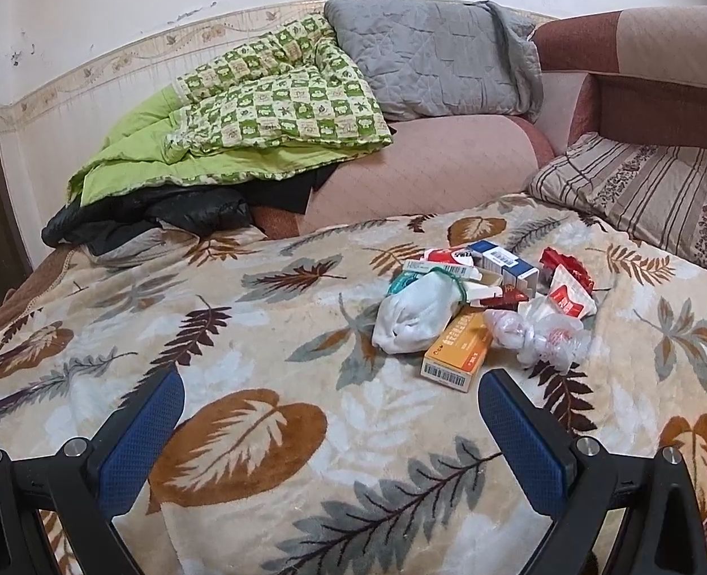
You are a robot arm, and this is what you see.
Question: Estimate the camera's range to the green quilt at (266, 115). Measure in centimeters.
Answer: 60.9 centimeters, roughly.

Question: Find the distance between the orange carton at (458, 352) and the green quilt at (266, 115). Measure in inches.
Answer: 22.5 inches or so.

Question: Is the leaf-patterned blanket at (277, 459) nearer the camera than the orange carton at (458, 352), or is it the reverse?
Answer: The leaf-patterned blanket.

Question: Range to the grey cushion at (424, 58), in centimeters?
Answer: I'd say 71.9 centimeters.

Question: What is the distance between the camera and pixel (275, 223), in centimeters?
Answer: Depth: 70.0 centimeters.

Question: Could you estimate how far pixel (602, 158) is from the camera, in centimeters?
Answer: Close to 63.6 centimeters.

